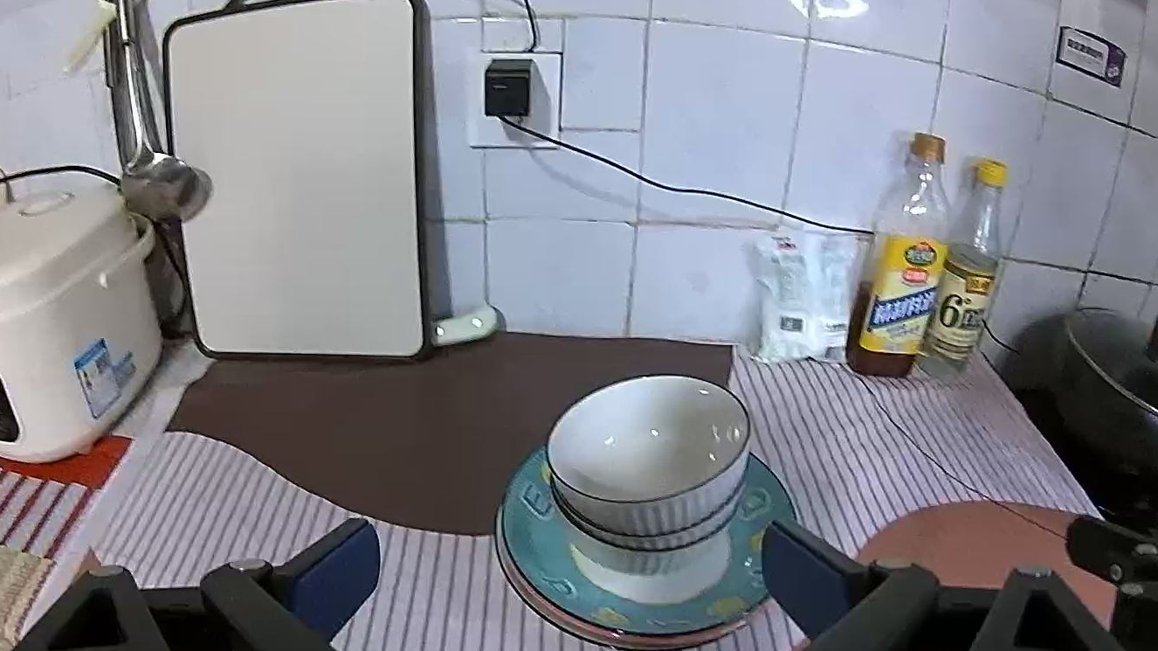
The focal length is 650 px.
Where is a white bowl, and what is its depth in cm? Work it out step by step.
Location: (645, 455)
Edge pixels: (547, 456), (747, 456)
Apparent size = 747 - 547 = 200 px
Actual size ≈ 11.6 cm
Depth = focal length · actual size / apparent size = 650 · 11.6 / 200 = 37.7 cm
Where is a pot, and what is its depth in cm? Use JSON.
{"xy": [1121, 416], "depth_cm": 47.0}
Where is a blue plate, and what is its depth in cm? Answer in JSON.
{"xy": [694, 593], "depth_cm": 39.6}
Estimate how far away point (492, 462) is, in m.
0.53
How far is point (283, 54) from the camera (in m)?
0.51
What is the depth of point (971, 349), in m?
0.63
